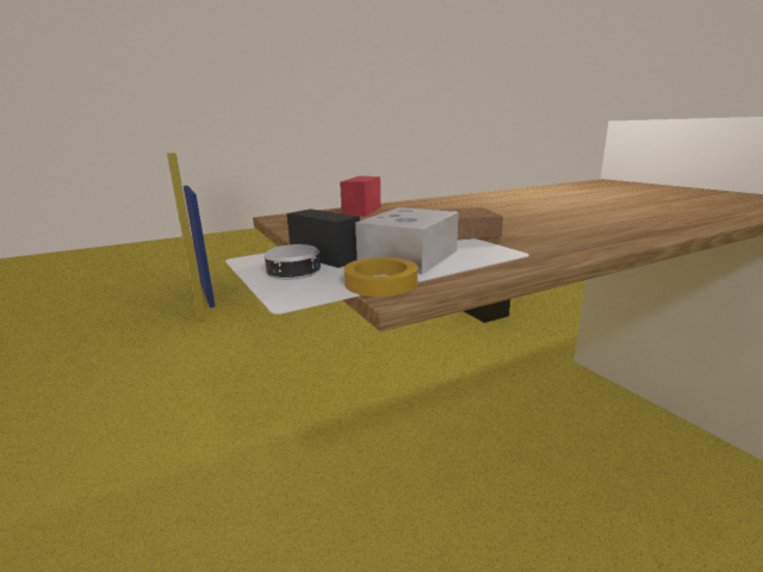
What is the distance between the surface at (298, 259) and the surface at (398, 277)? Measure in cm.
16.1 cm.
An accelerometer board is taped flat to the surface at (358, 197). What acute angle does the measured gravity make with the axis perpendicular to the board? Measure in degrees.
90 degrees.
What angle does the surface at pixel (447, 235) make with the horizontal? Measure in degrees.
90 degrees.
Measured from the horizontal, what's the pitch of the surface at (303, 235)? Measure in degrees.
90 degrees.
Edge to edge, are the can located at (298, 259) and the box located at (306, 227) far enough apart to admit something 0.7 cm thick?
Yes.
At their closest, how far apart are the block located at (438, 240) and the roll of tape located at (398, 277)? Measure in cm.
0.8 cm.
